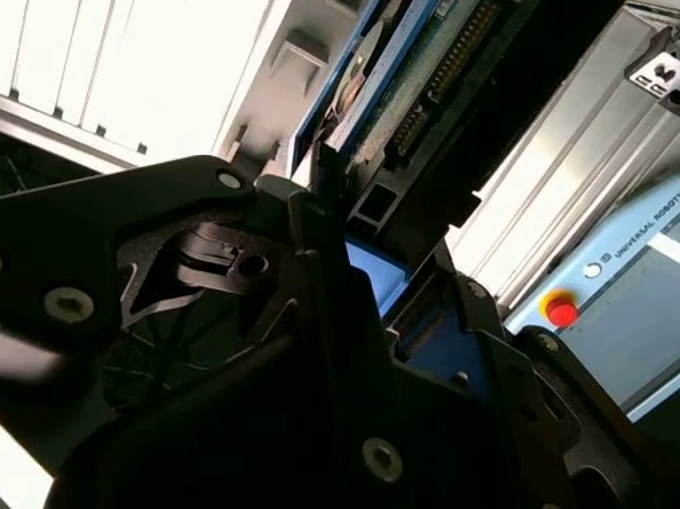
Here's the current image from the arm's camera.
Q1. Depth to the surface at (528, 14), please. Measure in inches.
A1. Depth: 4.3 in.

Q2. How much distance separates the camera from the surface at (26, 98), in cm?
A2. It's 46.3 cm away.

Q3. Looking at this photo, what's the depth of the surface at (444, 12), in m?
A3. The camera is 0.126 m from the surface at (444, 12).

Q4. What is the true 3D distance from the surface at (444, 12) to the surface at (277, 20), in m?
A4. My estimate is 0.346 m.

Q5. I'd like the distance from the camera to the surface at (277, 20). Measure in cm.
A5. Its depth is about 43.4 cm.

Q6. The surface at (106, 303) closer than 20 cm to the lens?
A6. yes

